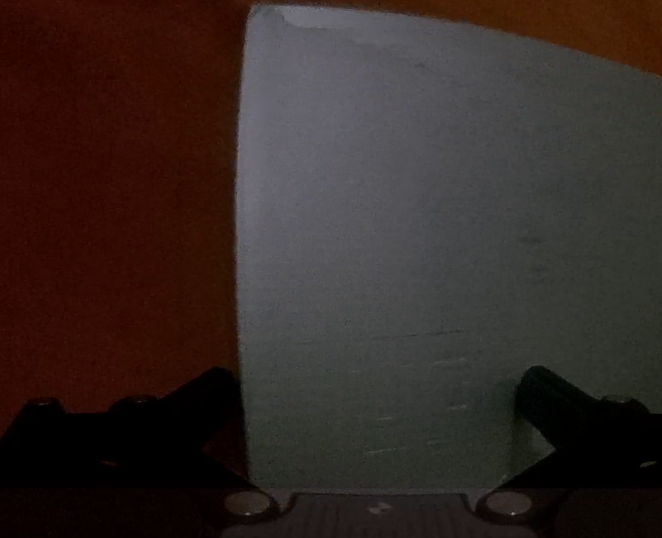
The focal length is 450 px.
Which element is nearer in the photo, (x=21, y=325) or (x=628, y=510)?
(x=628, y=510)

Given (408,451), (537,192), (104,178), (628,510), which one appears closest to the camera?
(628,510)

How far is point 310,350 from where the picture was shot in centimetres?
12.9

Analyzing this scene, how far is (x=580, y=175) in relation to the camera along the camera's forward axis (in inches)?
6.08

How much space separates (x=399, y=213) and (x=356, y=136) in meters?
0.03

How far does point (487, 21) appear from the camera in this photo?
0.821ft

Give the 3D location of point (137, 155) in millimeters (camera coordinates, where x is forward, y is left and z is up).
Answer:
(188, 88, 50)

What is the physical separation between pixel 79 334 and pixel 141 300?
0.103 feet

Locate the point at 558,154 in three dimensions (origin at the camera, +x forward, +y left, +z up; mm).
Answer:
(155, -87, 44)

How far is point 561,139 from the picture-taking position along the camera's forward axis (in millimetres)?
157

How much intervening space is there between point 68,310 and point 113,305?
0.070 feet

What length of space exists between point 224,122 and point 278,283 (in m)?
0.10

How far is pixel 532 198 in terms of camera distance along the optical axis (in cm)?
14.8

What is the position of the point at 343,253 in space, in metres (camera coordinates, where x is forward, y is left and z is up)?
(0.137, -0.004, 0.005)

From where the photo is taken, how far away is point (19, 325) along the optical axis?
16.1cm

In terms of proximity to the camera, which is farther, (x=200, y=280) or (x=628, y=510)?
(x=200, y=280)

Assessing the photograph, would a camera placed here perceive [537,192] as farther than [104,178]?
No

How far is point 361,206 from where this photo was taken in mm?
141

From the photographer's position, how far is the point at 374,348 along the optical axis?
0.13 metres

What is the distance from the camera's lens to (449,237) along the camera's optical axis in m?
0.14

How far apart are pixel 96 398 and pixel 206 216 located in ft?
0.29

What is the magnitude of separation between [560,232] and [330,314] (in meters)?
0.09

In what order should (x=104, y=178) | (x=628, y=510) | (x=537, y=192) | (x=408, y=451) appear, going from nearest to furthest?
(x=628, y=510) → (x=408, y=451) → (x=537, y=192) → (x=104, y=178)
